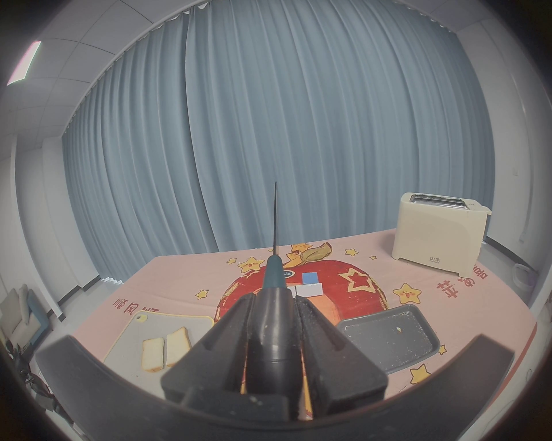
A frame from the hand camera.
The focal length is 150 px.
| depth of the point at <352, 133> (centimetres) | 75.7 |
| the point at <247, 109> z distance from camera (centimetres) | 76.0 |
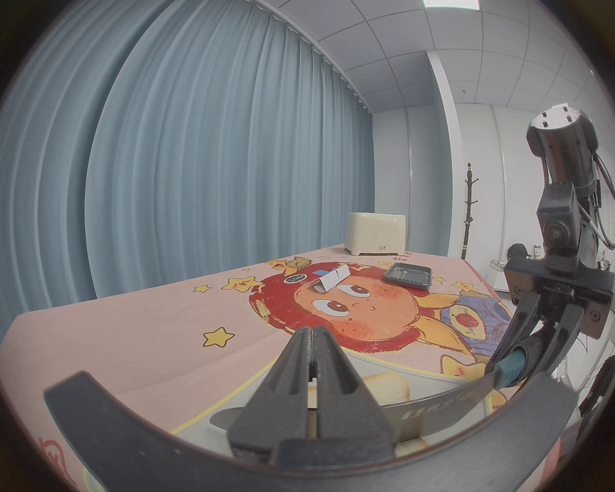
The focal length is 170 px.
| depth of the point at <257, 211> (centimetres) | 98.3 |
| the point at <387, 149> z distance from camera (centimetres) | 250.0 |
